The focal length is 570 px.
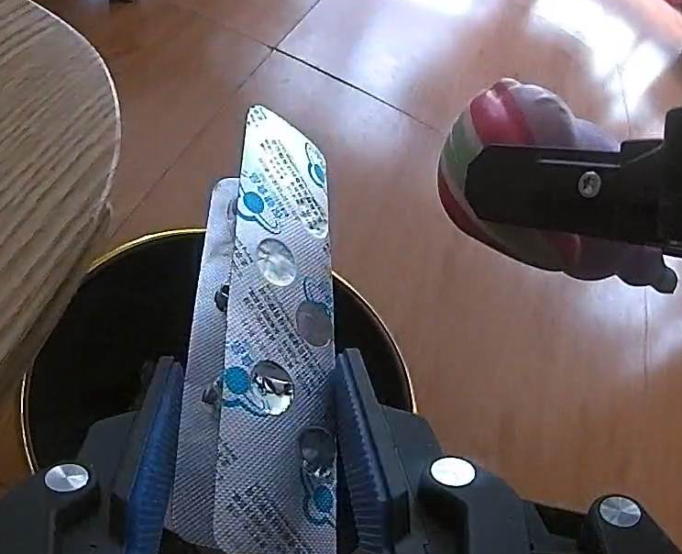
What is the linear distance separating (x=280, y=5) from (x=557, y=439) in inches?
35.88

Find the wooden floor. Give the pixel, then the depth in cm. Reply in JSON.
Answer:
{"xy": [434, 21], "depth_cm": 119.0}

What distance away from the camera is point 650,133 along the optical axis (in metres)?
1.312

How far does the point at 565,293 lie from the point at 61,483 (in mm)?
873

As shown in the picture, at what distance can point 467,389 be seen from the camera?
0.693 metres

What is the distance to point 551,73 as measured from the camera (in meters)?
1.255

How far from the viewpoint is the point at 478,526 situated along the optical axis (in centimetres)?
7.0

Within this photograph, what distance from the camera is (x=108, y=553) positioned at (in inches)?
2.54

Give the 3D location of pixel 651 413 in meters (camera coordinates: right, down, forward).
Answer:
(0.503, 0.223, 0.789)

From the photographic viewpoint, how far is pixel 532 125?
0.134 m

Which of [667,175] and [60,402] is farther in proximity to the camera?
[60,402]

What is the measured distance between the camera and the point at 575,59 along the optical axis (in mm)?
1375

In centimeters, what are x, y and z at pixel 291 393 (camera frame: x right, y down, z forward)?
(-1.0, 2.4, 11.6)

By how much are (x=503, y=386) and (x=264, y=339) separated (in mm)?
654

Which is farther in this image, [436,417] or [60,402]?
[436,417]

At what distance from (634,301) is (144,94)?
2.910ft

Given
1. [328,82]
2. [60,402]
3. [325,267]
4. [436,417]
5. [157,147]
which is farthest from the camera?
[328,82]

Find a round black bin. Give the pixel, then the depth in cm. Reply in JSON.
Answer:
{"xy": [68, 370], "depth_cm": 34.1}

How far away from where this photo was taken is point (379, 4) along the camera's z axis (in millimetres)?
1144
